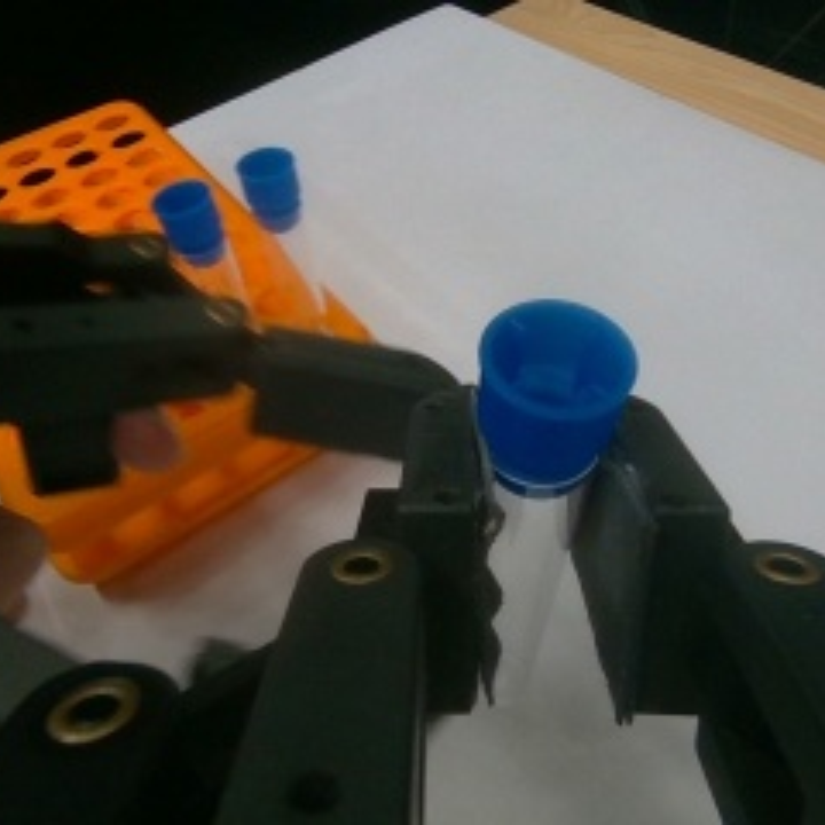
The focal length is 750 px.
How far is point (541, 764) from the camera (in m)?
0.207
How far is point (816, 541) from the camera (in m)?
0.242
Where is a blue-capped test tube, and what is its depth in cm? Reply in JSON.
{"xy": [187, 211], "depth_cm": 19.5}
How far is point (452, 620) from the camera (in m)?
0.074
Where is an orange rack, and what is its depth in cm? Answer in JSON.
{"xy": [80, 173], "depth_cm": 34.2}
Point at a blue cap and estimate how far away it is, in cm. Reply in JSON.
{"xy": [555, 352], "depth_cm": 7.1}
